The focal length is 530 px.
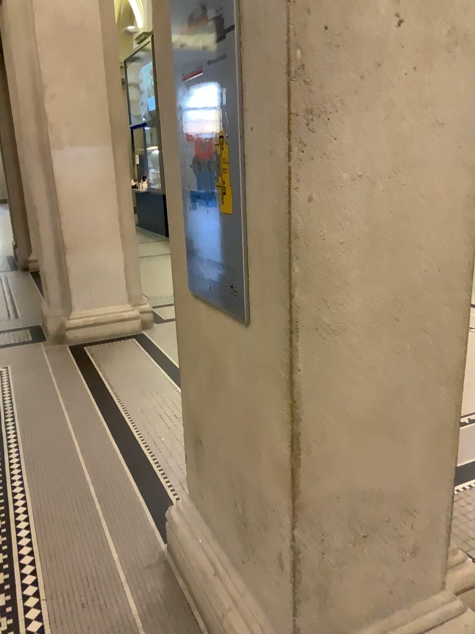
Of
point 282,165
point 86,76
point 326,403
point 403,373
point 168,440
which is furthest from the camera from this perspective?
point 86,76

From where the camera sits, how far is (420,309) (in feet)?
4.37

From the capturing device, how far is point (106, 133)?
4.90 metres

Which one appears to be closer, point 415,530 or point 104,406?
point 415,530

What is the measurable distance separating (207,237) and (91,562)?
1.52 meters

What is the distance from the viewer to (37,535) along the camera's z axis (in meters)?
2.36

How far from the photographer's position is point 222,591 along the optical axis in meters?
1.77

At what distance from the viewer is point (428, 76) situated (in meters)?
1.17

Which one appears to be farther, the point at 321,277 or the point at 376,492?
the point at 376,492

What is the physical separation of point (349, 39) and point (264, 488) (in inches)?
43.5

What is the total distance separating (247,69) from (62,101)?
12.7 ft

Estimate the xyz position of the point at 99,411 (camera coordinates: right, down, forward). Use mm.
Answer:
(-914, 671, 3506)

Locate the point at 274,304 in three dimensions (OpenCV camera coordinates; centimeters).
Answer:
(9, -1, 122)

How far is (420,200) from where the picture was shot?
1.25m

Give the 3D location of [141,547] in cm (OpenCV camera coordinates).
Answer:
(-41, 101, 225)

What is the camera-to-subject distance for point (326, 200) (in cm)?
114

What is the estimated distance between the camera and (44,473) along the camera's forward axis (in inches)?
112

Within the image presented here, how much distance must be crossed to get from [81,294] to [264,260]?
406 centimetres

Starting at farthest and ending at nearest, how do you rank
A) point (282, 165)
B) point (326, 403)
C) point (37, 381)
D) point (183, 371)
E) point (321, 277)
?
point (37, 381) → point (183, 371) → point (326, 403) → point (321, 277) → point (282, 165)

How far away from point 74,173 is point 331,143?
4.03 meters

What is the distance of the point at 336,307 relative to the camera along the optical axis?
1.22 meters

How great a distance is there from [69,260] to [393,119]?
13.5 feet

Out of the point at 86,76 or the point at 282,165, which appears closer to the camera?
the point at 282,165
